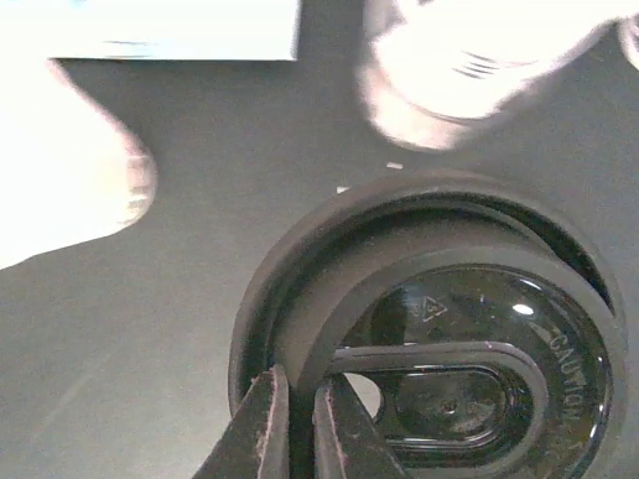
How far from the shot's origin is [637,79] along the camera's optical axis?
0.27 metres

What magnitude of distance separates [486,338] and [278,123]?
0.663 feet

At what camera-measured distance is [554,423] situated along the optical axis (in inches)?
4.14

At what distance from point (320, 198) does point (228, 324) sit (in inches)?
3.47

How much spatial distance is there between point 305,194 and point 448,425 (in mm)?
184

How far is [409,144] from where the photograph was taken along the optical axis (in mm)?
269

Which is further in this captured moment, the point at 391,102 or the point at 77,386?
the point at 77,386

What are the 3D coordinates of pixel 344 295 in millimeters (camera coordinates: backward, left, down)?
(-85, -4, 10)

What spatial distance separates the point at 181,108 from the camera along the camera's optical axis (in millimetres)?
272

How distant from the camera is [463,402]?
0.332 feet

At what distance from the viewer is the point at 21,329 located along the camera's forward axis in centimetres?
27.6

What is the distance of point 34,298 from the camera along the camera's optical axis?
275mm

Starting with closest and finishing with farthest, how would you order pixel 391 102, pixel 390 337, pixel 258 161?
1. pixel 390 337
2. pixel 391 102
3. pixel 258 161

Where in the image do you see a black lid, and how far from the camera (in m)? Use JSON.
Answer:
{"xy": [478, 388], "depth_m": 0.101}

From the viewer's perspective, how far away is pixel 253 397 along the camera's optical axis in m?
0.08

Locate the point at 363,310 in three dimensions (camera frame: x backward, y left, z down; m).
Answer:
(-0.085, -0.008, 0.012)
